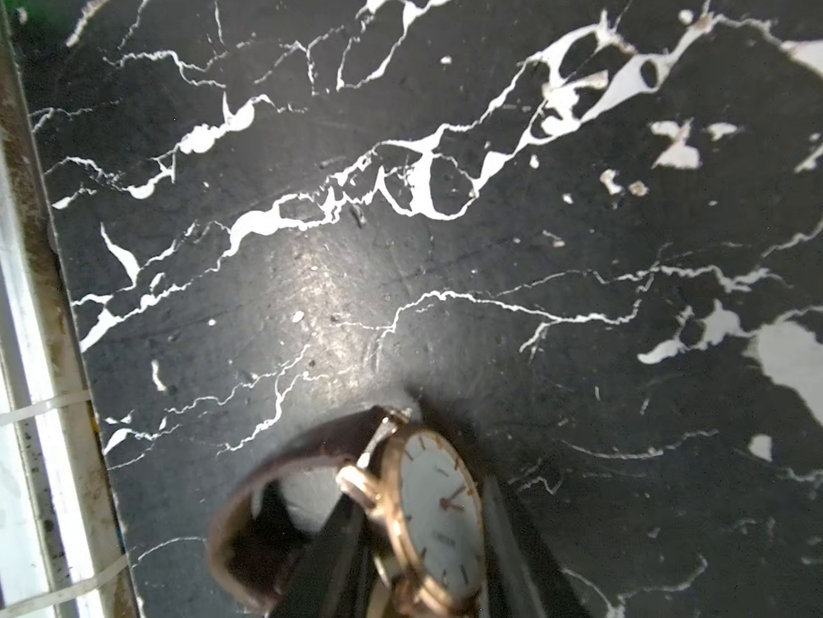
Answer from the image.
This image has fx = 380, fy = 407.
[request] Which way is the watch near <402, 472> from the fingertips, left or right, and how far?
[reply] Left: 0.011m
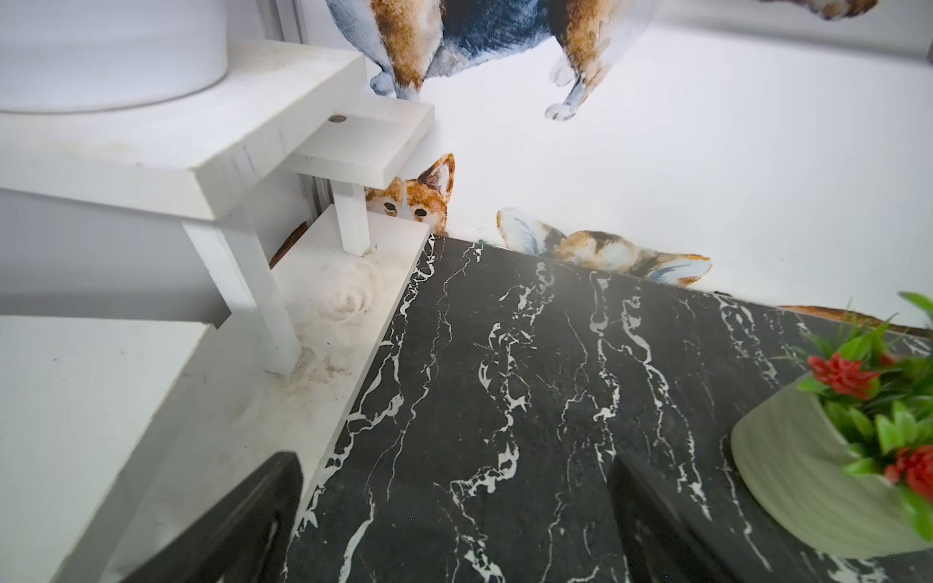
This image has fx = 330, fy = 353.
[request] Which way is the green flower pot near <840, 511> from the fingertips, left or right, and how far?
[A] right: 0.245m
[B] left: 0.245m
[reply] A
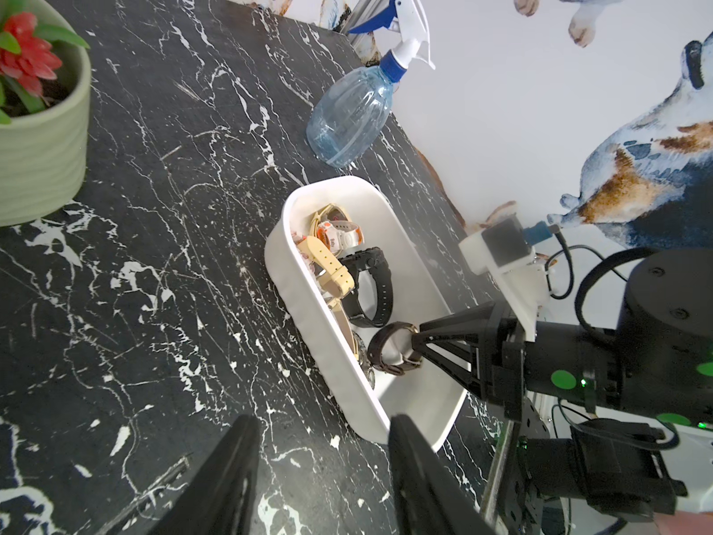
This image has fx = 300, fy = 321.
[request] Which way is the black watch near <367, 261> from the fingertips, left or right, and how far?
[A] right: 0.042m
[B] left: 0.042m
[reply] A
